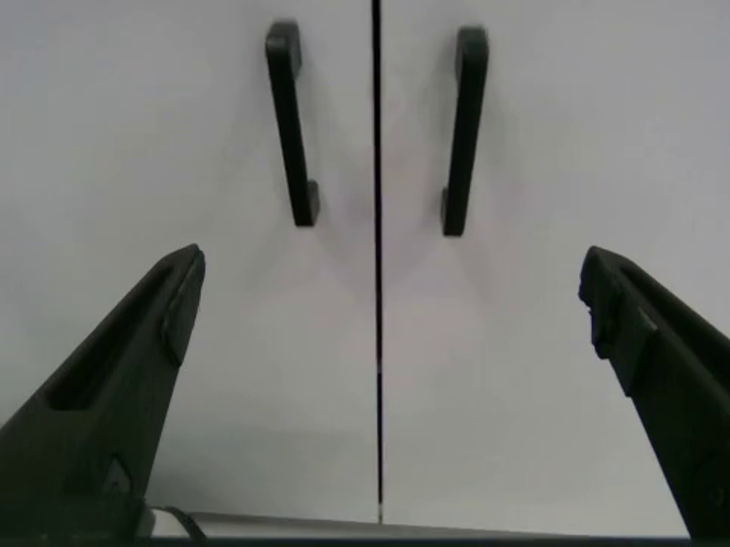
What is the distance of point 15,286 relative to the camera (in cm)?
32.9

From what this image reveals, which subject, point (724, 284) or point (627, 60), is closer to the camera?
point (627, 60)

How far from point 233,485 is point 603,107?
1.584 ft

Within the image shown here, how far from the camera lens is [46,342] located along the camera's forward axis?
369 mm

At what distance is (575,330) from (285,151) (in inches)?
8.36

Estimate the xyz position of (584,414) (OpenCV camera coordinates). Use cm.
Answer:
(16.4, 10.5, 37.3)

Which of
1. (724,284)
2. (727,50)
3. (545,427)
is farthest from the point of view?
(545,427)

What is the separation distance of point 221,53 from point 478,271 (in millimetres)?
174

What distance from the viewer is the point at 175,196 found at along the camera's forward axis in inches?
10.53

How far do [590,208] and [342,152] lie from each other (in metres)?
0.128

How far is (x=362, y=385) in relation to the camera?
37.2 centimetres

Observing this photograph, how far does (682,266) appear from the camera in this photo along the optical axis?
0.896 feet

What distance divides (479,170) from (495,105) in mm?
33

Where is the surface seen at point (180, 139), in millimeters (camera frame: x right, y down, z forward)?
(-91, -66, 244)

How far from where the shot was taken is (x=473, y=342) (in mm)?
328

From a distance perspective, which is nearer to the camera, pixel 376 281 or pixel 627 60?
pixel 627 60

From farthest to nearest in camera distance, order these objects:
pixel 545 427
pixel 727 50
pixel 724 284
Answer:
pixel 545 427, pixel 724 284, pixel 727 50

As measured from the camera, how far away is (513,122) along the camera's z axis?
8.88 inches

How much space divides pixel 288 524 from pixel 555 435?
34.0 centimetres

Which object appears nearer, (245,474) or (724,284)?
(724,284)

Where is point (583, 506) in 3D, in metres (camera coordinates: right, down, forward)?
(0.210, 0.225, 0.479)

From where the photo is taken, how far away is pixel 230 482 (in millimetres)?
510

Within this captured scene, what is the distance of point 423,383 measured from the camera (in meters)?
0.364
